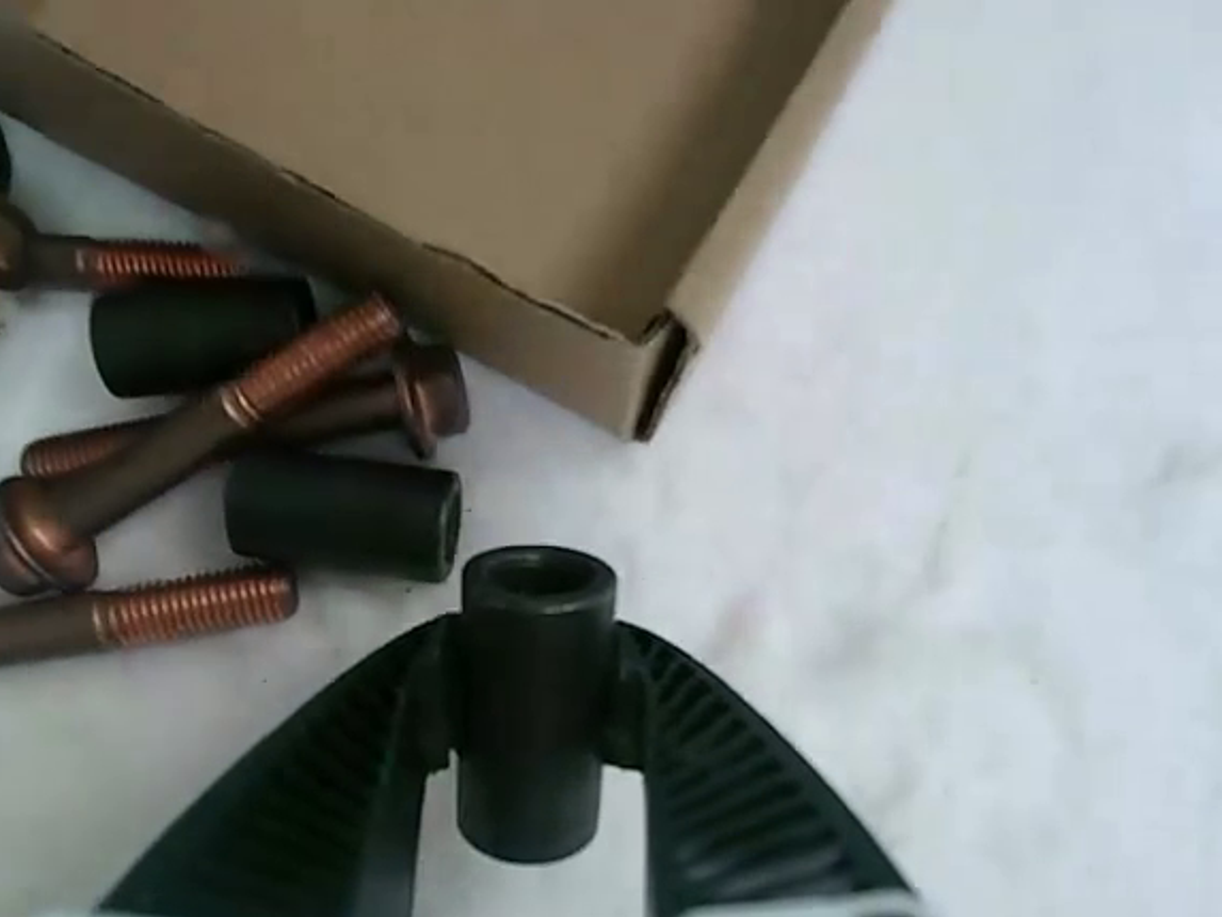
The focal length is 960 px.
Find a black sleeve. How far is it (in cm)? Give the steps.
Pixel: (534, 642)
Endpoints: (537, 547), (537, 862)
Apparent size = 862 - 547 = 315 px
True size ≈ 4.2 cm
Depth = focal length × true size / apparent size = 960 × 4.2 / 315 = 12.8 cm
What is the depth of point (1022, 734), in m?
0.161
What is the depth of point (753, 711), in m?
0.114
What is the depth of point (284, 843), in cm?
9.1
